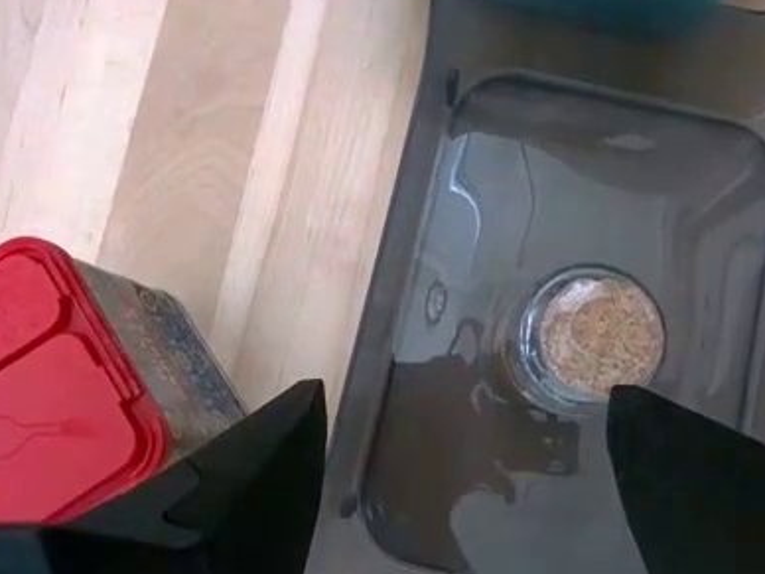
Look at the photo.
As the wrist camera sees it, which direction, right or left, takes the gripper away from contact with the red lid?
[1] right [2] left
[1]
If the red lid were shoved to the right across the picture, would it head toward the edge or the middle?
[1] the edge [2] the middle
[2]
